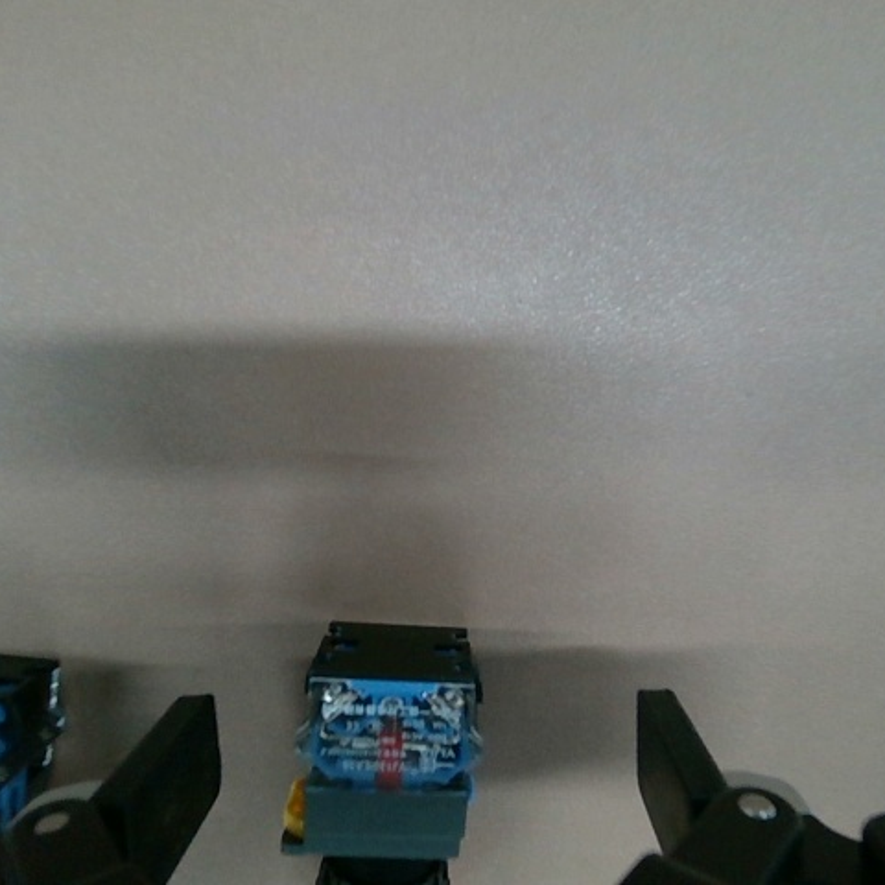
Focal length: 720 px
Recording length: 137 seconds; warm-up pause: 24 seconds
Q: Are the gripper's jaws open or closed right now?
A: Open
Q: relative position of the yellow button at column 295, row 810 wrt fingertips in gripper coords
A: left by 2.7 cm / down by 1.5 cm / back by 1.6 cm
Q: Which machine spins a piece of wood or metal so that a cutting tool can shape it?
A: A lathe
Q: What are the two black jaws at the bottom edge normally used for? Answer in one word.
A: Gripping
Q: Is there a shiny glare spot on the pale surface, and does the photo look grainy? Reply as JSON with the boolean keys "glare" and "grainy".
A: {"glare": true, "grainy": true}
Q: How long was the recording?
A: 137 seconds
